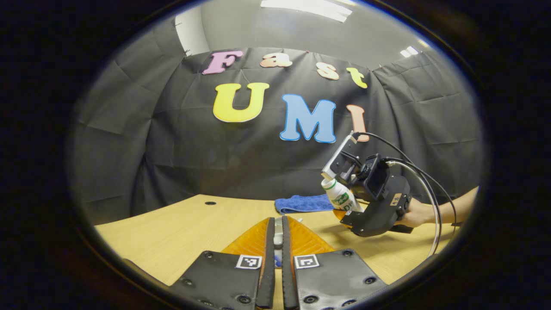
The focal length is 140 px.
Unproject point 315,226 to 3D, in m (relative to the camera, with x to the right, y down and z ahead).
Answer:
(0.125, 0.264, 0.410)

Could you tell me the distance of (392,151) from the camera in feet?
2.743

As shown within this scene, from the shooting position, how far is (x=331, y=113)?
82.3cm

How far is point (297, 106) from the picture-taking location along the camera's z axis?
0.792 metres

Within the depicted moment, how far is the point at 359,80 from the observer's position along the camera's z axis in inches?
34.81

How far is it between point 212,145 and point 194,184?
28.6 centimetres

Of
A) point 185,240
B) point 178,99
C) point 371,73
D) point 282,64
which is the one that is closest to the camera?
point 185,240

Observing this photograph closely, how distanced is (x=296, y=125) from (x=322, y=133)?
17.0 cm

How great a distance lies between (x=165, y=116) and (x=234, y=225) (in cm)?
82.8

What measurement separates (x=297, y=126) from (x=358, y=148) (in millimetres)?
456

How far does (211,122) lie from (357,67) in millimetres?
1405

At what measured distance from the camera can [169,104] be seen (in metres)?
0.634

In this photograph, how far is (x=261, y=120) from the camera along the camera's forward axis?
761 millimetres

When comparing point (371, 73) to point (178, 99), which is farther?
point (371, 73)

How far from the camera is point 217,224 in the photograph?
1.265 ft

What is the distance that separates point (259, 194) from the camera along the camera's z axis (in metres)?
0.764

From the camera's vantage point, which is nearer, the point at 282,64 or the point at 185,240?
the point at 185,240

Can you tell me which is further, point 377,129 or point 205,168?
point 377,129

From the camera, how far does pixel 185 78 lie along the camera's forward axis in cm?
68.0

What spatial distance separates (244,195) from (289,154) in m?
0.374

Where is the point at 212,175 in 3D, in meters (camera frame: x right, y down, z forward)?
(-0.374, 0.109, 0.722)

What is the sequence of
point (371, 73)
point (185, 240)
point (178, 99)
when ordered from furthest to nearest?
point (371, 73) > point (178, 99) > point (185, 240)

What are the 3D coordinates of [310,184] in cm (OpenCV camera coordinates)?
(18.6, 17.4, 79.4)
